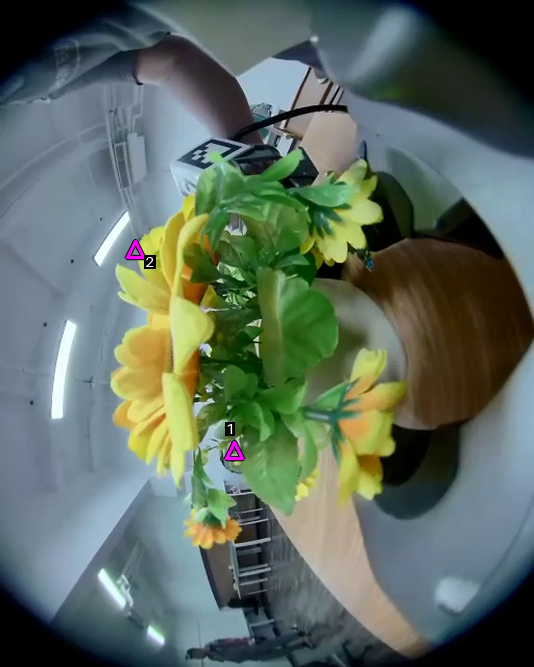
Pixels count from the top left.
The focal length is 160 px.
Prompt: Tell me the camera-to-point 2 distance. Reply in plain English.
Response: Somewhere near 2.78 metres.

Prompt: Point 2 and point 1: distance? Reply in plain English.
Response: Around 4.81 metres.

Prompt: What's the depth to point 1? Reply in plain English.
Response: About 2.51 metres.

